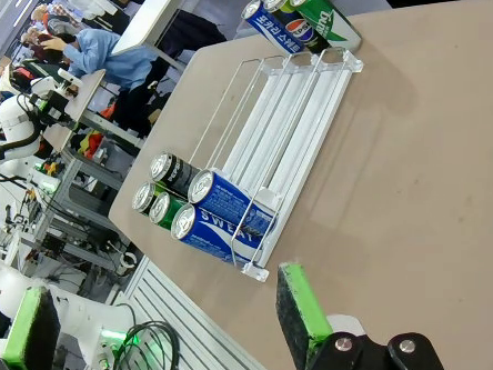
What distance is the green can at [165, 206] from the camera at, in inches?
Depth: 23.8 in.
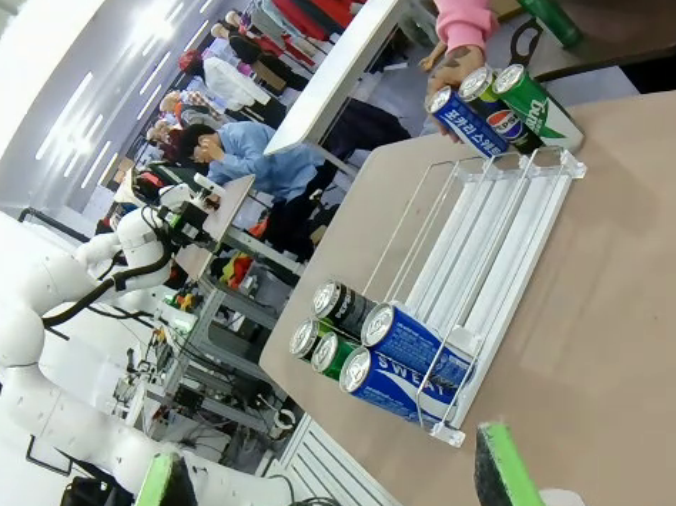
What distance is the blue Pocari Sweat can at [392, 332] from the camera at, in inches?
Depth: 20.9 in.
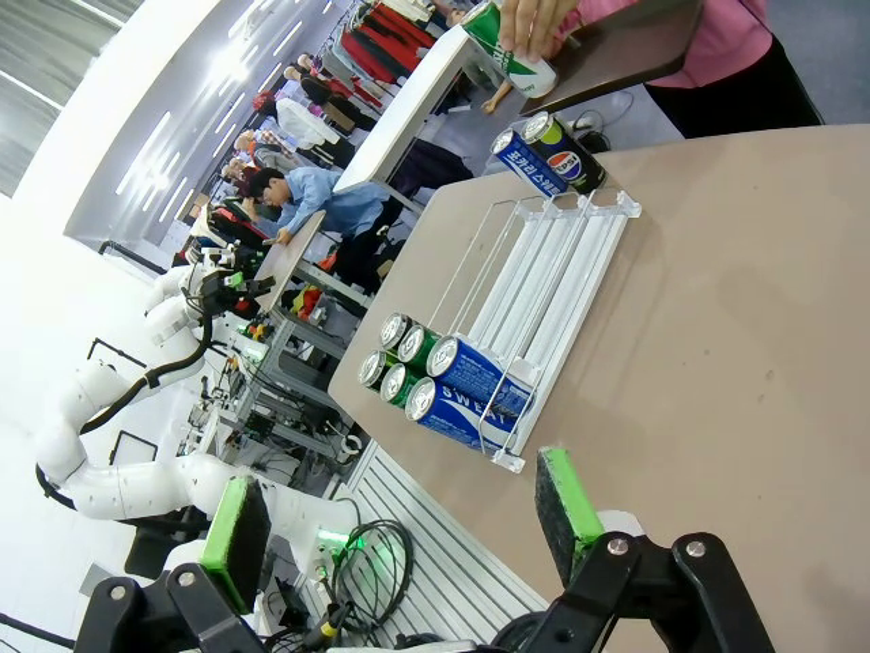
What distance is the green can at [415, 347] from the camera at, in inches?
Depth: 24.1 in.
